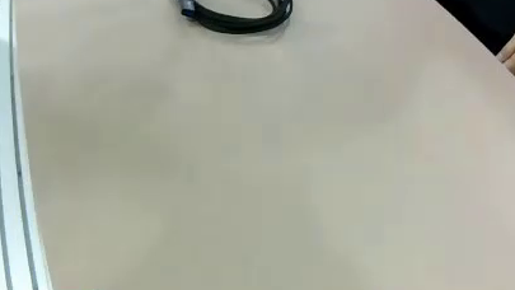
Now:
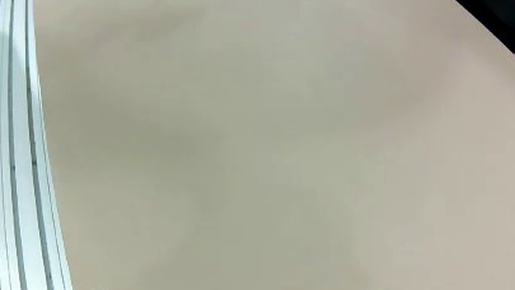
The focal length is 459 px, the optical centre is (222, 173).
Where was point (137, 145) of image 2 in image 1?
[118, 160]
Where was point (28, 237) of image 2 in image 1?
[15, 247]
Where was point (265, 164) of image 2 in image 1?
[244, 177]
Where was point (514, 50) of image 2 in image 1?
[495, 52]
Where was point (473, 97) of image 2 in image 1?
[456, 103]
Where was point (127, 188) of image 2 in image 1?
[108, 204]
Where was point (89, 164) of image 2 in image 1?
[71, 180]
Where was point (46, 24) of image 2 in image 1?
[28, 35]
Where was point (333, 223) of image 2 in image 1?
[312, 236]
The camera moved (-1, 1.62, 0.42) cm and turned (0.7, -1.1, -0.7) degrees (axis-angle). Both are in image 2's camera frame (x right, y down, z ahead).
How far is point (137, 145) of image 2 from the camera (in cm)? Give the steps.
Same point in image 1: (118, 160)
Lens distortion: small
With the camera's turn undone = (118, 160) rotated by (-0.7, 1.1, 0.7) degrees = (127, 164)
Parallax in y = 164 - 145 = 19 px
Pixels from centre = 164 - 173 = -9 px
Depth = (focal length * move down - pixels from centre * move ahead) / parallax = (459 * 1.62 - (-9) * 0.42) / 19 = (743.58 - (-3.78)) / 19 = 747.36 / 19 = 39.3 cm
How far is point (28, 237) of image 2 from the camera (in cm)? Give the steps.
Same point in image 1: (15, 247)
Lens distortion: too large to triangulate
Depth: about 49.6 cm
